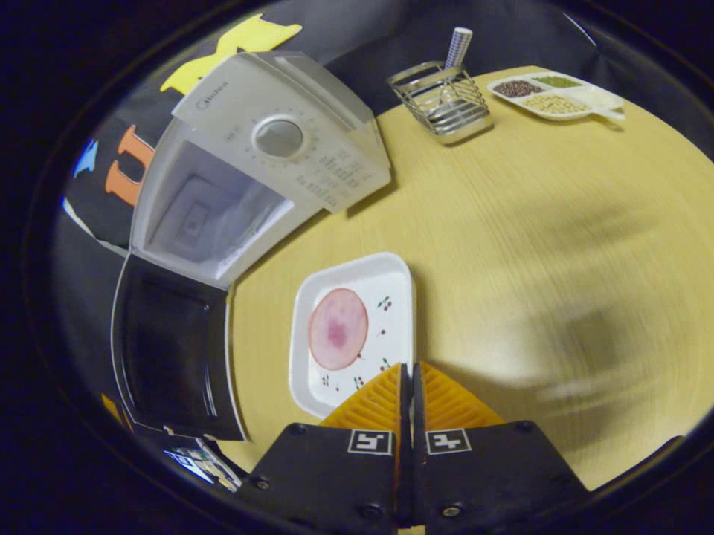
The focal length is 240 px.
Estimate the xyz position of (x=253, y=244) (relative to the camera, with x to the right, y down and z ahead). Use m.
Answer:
(-0.174, -0.043, 0.369)

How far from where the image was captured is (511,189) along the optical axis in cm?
15.4

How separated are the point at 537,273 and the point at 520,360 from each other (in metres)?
0.065

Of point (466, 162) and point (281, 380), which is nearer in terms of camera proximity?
point (466, 162)

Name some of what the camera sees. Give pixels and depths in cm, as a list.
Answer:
- white plate (390, 332): 17.5 cm
- table (556, 245): 11.7 cm

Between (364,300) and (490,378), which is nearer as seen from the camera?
(490,378)

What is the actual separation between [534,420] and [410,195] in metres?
0.244

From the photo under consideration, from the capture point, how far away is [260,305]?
35.8 centimetres

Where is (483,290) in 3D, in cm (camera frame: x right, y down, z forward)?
(8.5, 1.8, 14.4)

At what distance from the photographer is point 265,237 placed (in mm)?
354

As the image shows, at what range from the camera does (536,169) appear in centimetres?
14.2

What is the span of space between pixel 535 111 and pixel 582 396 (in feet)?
0.956

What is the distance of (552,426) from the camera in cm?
7.3

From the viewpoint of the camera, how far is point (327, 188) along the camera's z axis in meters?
0.227

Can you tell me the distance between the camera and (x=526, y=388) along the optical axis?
3.85 inches

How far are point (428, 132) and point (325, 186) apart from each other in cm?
15.4

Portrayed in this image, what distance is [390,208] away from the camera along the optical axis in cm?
23.9

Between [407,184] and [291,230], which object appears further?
[291,230]
